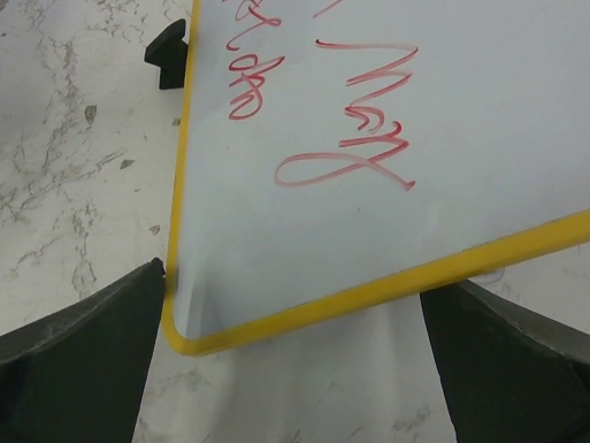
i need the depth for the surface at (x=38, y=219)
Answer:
approximately 23.2cm
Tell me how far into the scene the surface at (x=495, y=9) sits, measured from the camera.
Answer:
approximately 13.5cm
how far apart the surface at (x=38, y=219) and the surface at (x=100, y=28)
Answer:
approximately 15.5cm
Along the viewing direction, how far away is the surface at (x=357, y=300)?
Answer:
approximately 12.8cm
